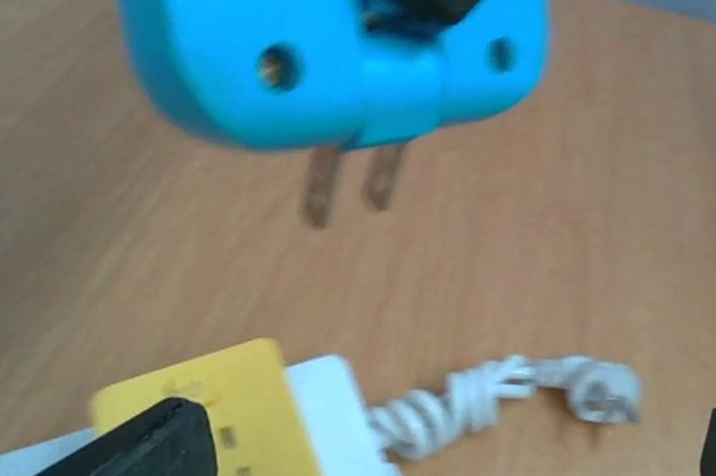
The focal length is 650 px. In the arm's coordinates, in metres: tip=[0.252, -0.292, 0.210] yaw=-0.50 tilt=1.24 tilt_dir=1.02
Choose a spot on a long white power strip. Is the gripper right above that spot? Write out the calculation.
Long white power strip: pixel (413, 426)
Where the gripper would land: below the image
Gap right in the image ≈ 0.005 m
Gap up in the image ≈ 0.083 m
Image right, in the arm's axes = (cos(yaw), sin(yaw)) = (cos(-0.50), sin(-0.50)) = (0.878, -0.479)
Image up, in the arm's axes = (-sin(yaw), cos(yaw)) = (0.479, 0.878)
Move = gap right * image right + gap up * image up = 0.005 * (0.878, -0.479) + 0.083 * (0.479, 0.878) = (0.044, 0.070) m
New position = tip + move = (0.252, -0.292) + (0.044, 0.070) = (0.296, -0.222) m
Length of the move = sqrt(0.044^2 + 0.070^2) = 0.083 m
Lined up (within 0.02 m)? 0.083 >= 0.02, so no
